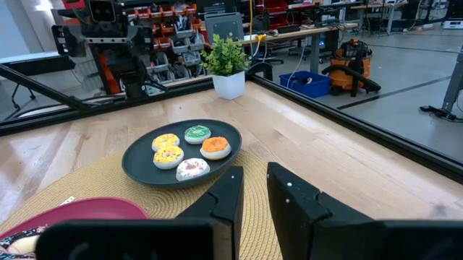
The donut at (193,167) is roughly 1.8 in across.
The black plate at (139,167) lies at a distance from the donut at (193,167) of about 3.8 in.
